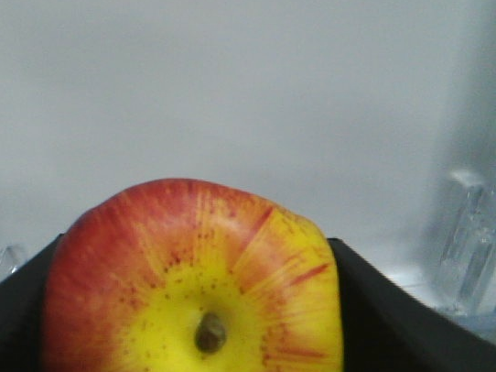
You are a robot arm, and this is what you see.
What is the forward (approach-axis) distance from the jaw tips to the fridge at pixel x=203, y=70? 112 mm from the fingertips.
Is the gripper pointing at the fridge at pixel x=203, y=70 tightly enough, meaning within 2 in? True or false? true
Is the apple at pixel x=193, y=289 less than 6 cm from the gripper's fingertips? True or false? true
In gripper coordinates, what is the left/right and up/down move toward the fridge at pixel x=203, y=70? It's 3 mm to the right and 32 mm up.
